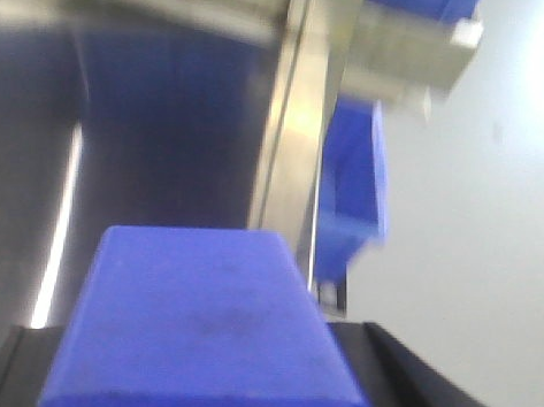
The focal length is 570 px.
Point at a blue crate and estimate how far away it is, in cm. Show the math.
Position in the image: (200, 385)
Edge pixels: (53, 365), (346, 365)
Size in pixels = 346 − 53 = 293 px
Real size ≈ 3.8 cm
Depth = focal length × real size ÷ size in pixels = 570 × 3.8 ÷ 293 = 7.4 cm
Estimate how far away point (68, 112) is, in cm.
45.5
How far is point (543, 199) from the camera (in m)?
1.532
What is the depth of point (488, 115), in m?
1.747
